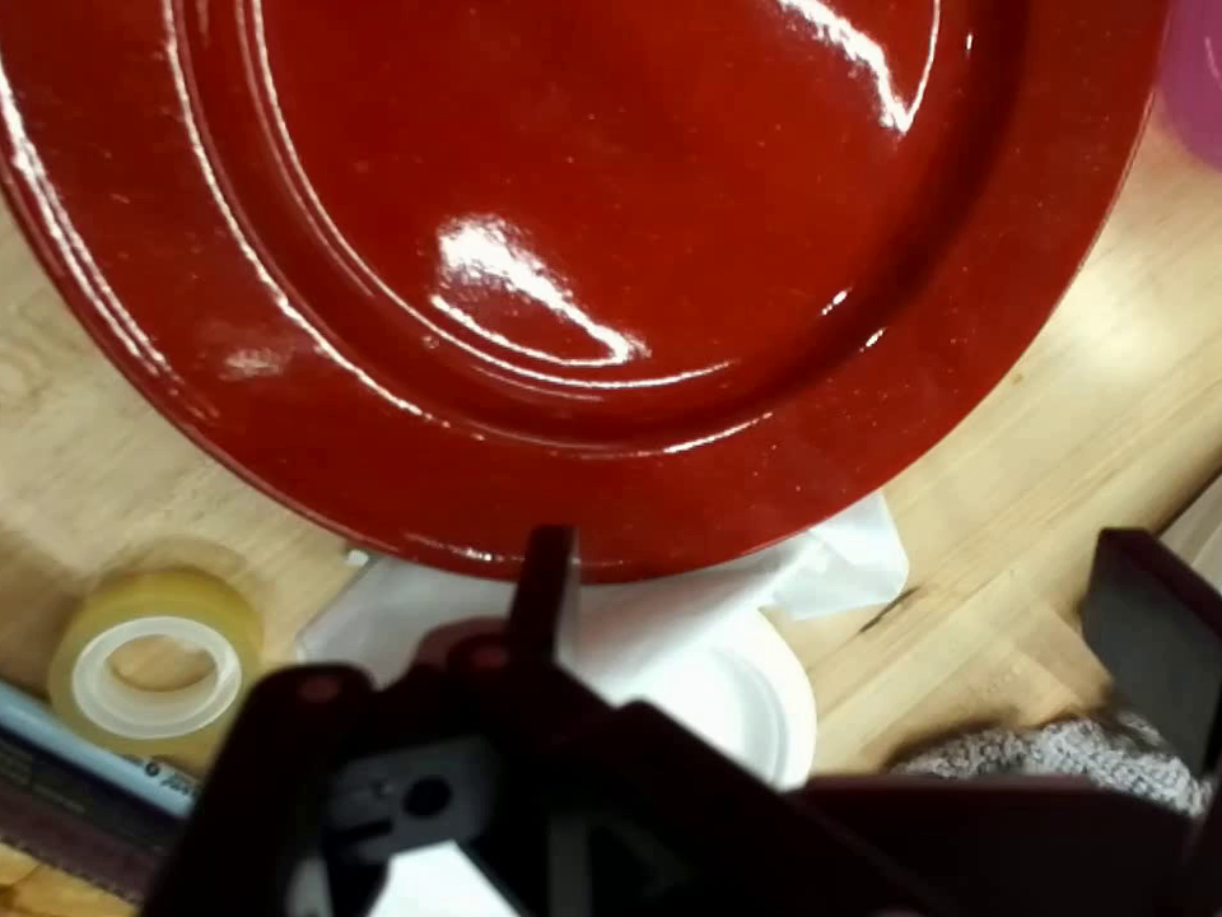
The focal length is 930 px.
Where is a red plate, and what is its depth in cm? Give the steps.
Pixel: (612, 191)
Edges: (59, 291), (1064, 291)
Size in the image = 1064 - 59 = 1005 px
Real size ~ 23.2 cm
Depth = focal length * real size / size in the image = 930 * 23.2 / 1005 = 21.5 cm
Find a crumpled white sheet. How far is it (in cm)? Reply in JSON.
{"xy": [835, 562], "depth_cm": 26.4}
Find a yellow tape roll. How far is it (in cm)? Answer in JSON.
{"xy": [155, 656], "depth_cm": 22.2}
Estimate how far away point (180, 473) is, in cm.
21.2
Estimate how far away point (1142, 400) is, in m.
0.325
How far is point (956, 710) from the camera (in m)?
0.359
